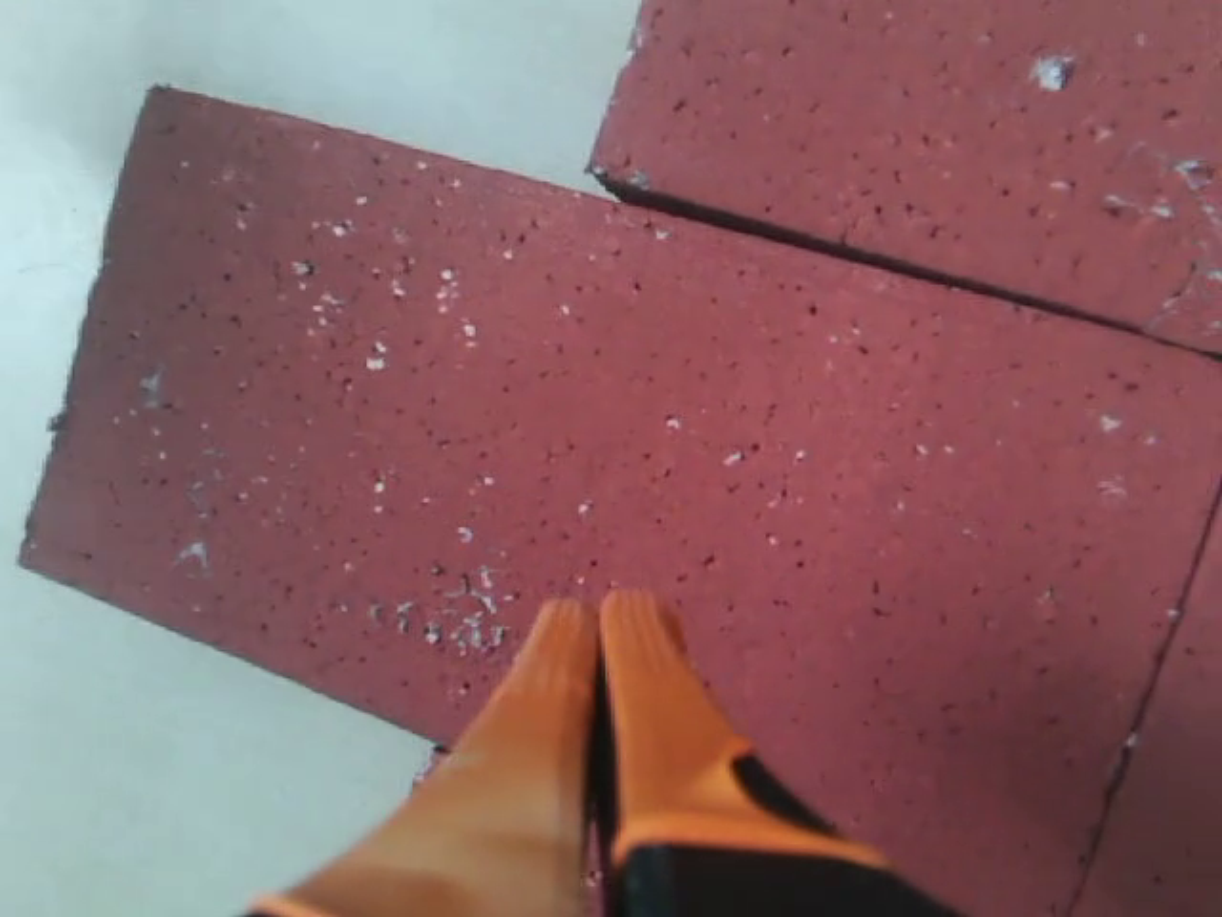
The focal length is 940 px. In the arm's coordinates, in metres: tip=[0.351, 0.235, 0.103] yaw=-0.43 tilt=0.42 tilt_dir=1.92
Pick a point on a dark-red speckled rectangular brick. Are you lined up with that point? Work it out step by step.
Dark-red speckled rectangular brick: pixel (396, 396)
Going straight down, the gripper lands at: (701, 563)
Offset right in the image ≈ -0.067 m
Offset up in the image ≈ 0.031 m
Image right, in the arm's axes = (cos(yaw), sin(yaw)) = (cos(-0.43), sin(-0.43)) = (0.909, -0.417)
Image up, in the arm's axes = (-sin(yaw), cos(yaw)) = (0.417, 0.909)
Move = offset right × image right + offset up × image up = -0.067 × (0.909, -0.417) + 0.031 × (0.417, 0.909) = (-0.048, 0.056) m
Goal = tip + move = (0.351, 0.235) + (-0.048, 0.056) = (0.303, 0.291) m
Distance to move = √((-0.048)² + 0.056²) = 0.074 m
Lined up (within 0.02 m)? 0.074 ≥ 0.02, so no
